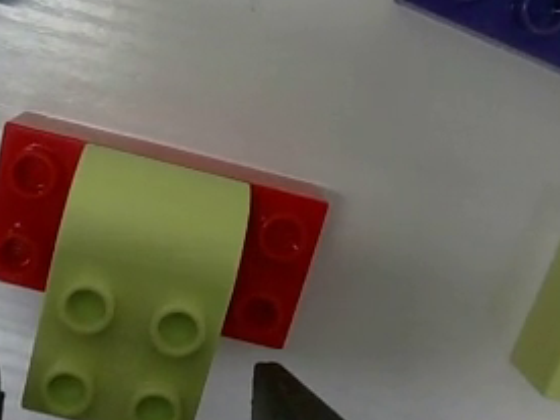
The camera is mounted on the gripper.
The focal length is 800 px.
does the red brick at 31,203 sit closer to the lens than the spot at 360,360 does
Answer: Yes.
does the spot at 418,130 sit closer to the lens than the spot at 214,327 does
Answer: No.
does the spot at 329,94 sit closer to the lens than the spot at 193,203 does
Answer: No.
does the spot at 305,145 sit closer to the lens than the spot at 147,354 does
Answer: No.
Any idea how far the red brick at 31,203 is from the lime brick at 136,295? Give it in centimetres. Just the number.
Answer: 3.3
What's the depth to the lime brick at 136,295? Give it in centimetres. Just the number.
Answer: 13.6
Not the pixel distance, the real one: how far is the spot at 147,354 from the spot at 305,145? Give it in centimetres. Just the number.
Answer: 5.7
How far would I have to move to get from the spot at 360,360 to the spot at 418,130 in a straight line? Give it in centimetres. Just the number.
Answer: 5.2
